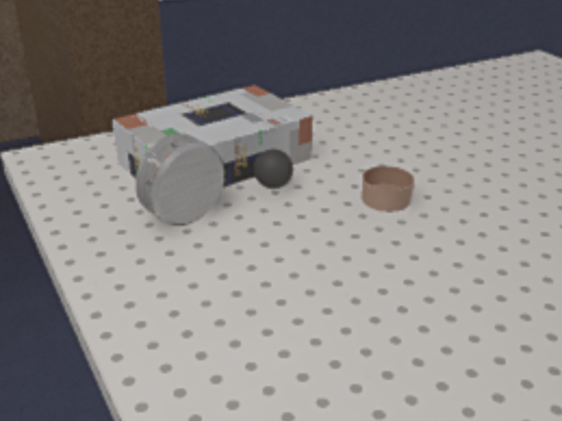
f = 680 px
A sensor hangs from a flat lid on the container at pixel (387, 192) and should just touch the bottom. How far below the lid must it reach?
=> 0.8 inches.
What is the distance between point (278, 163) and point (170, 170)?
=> 5.1 inches.
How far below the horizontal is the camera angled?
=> 31°.
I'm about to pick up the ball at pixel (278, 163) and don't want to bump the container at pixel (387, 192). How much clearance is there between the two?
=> 2.9 inches.
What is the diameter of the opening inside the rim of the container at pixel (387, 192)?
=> 2.0 inches.
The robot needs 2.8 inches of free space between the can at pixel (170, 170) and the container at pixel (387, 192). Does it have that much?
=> Yes.
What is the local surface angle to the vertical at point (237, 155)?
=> 0°.
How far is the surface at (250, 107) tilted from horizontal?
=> 0°.
